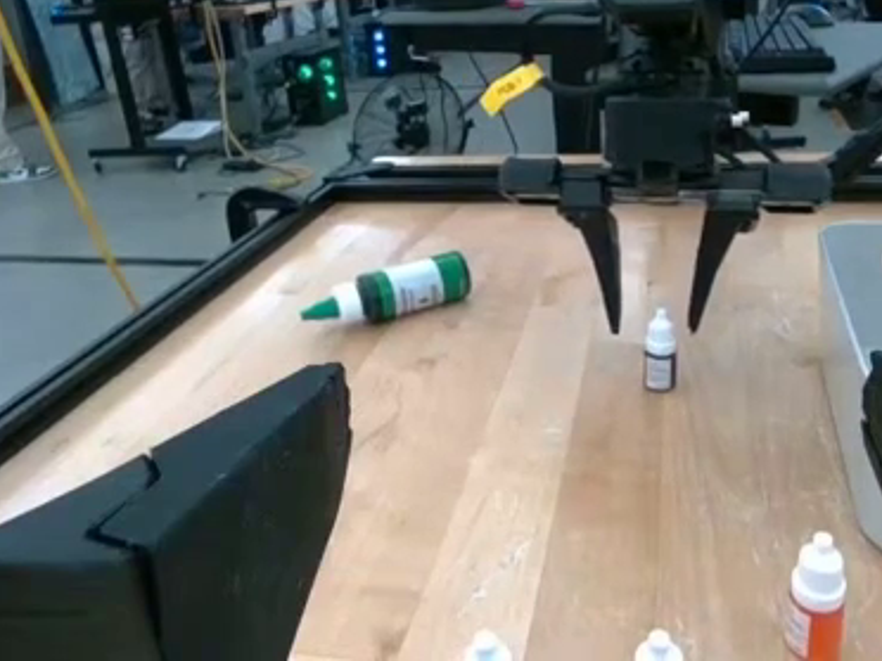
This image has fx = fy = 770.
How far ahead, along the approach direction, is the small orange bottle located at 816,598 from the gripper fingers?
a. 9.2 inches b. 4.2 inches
b
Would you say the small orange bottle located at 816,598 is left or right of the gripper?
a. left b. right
b
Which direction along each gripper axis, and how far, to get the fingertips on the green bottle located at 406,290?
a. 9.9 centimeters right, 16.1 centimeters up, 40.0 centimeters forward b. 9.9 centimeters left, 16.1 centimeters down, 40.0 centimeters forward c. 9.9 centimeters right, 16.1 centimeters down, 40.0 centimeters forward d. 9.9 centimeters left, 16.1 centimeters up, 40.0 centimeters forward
b
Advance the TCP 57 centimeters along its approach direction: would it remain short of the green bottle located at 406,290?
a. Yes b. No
b
